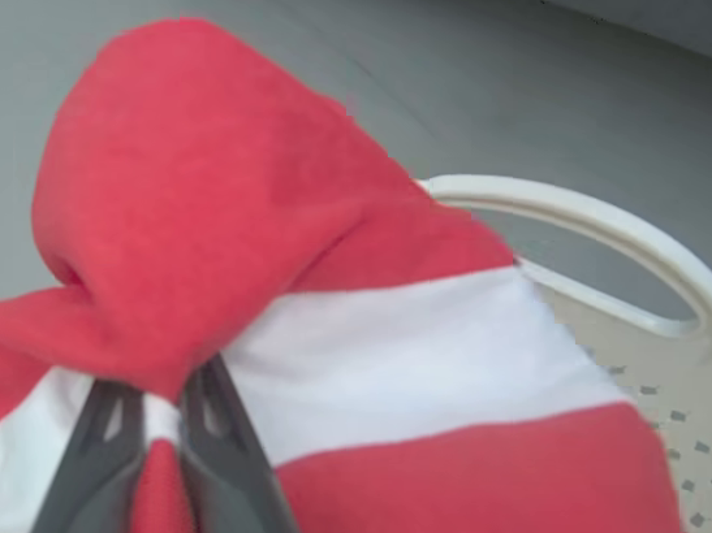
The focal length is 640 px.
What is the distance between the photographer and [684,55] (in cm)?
47.1

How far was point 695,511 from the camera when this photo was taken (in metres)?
0.27

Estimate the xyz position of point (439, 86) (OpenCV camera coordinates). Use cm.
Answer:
(5.2, -11.8, 45.4)

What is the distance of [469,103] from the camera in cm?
45.1

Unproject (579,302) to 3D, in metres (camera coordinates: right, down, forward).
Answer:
(0.077, 0.013, 0.253)

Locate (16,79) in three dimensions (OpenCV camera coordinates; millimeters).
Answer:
(-243, -141, 428)

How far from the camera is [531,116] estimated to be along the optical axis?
45.0cm

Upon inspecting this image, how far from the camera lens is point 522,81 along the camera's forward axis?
1.508 feet

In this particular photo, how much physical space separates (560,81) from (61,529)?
45.5 cm

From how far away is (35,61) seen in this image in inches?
17.11

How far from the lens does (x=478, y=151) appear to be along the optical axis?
43.8cm

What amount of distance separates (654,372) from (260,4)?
356 millimetres

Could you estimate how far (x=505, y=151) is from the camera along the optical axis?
1.441 ft

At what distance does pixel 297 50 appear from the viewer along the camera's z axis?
1.499 feet
